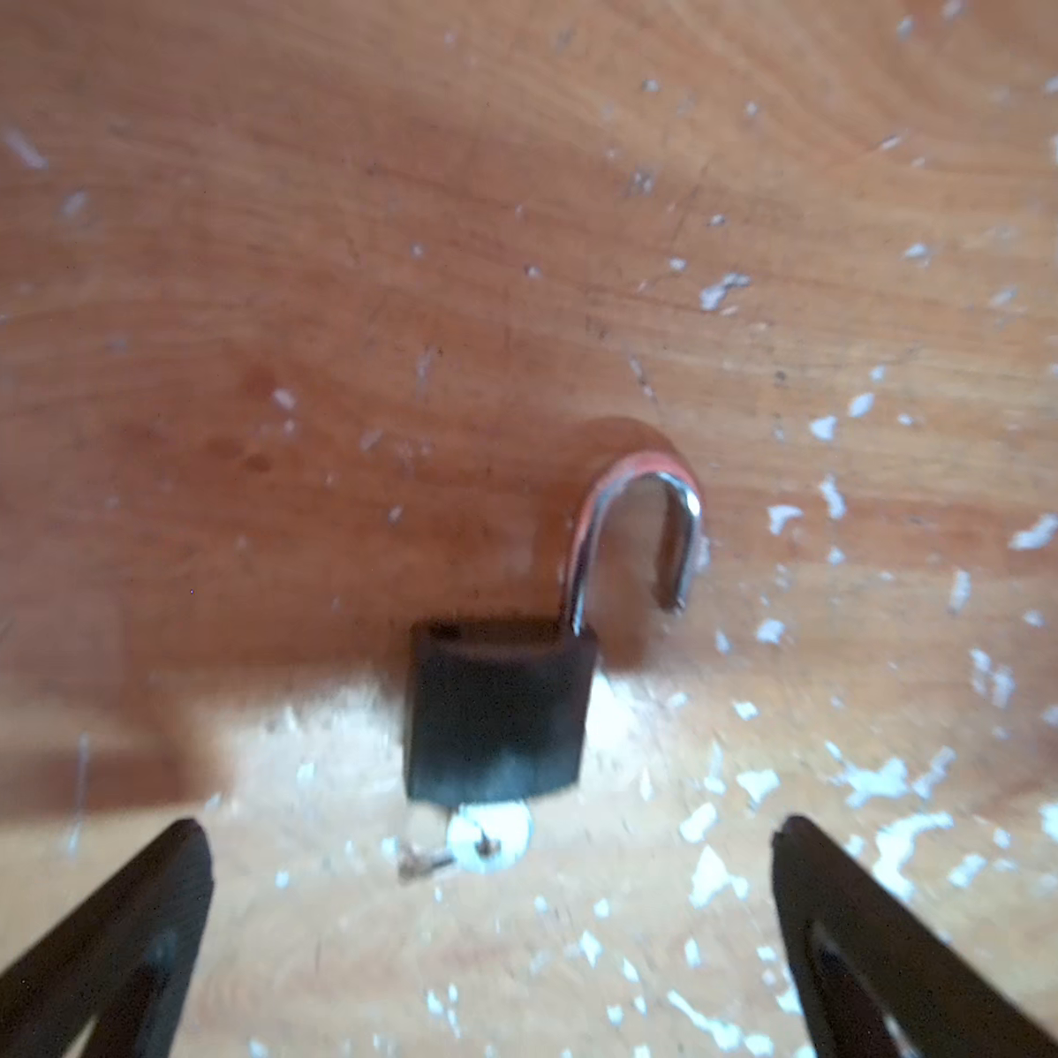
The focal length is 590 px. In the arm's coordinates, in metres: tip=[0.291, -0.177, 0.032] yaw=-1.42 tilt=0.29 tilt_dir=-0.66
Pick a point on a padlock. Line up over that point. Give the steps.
Padlock: pixel (499, 675)
Going straight down, the gripper lands at: (470, 812)
Offset right in the picture ≈ 0.005 m
Offset up in the picture ≈ 0.025 m
Picture right, in the arm's axes = (cos(yaw), sin(yaw)) = (cos(-1.42), sin(-1.42)) = (0.150, -0.989)
Picture up, in the arm's axes = (-sin(yaw), cos(yaw)) = (0.989, 0.150)
Move = offset right × picture right + offset up × picture up = 0.005 × (0.150, -0.989) + 0.025 × (0.989, 0.150) = (0.025, -0.001) m
Target = tip + move = (0.291, -0.177) + (0.025, -0.001) = (0.316, -0.178) m
Length of the move = √(0.025² + (-0.001)²) = 0.025 m
Lined up to begin with (within 0.02 m)? 0.025 ≥ 0.02, so no
